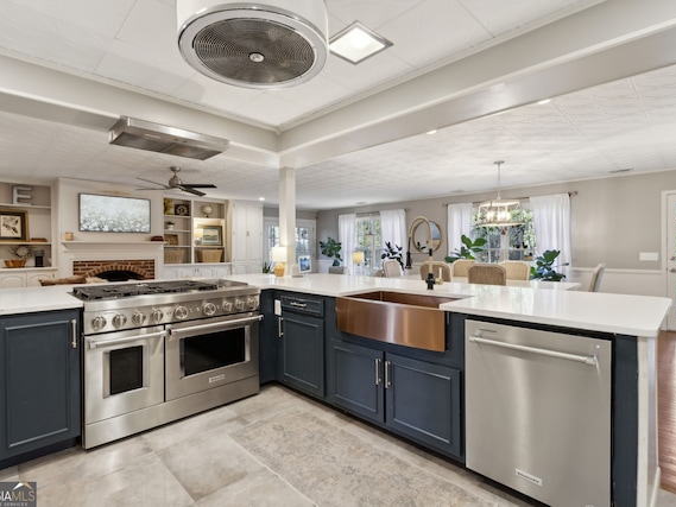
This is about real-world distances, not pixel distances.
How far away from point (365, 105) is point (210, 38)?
74.0 inches

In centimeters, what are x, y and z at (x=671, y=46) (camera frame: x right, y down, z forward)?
(166, -103, 180)

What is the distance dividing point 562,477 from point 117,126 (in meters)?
3.47

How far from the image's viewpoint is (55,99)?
245cm

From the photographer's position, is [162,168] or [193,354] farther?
[162,168]

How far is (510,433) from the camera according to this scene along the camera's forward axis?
1664 millimetres

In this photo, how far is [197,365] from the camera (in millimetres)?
2585

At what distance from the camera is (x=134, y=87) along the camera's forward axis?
2.76 metres

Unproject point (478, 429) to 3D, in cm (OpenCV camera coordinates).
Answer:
(69, 86, 178)

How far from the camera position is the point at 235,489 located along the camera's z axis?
5.83 ft

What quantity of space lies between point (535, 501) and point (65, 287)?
3242mm

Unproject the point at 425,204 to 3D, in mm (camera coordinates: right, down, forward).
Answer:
(1977, -1096, 8179)

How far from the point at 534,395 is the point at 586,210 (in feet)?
18.4

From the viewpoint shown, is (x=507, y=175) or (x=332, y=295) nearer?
(x=332, y=295)

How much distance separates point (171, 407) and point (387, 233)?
709cm

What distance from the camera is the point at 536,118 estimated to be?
320 cm

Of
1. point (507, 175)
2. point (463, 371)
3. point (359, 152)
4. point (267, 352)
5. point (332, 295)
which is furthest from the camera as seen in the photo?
point (507, 175)

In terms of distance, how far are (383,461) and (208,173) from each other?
462 centimetres

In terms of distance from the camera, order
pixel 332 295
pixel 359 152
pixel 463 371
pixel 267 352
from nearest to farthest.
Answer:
pixel 463 371 → pixel 332 295 → pixel 267 352 → pixel 359 152

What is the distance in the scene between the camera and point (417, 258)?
8.36m

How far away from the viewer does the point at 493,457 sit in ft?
5.66

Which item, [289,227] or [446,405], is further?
[289,227]

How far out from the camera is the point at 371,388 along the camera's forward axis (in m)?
2.30
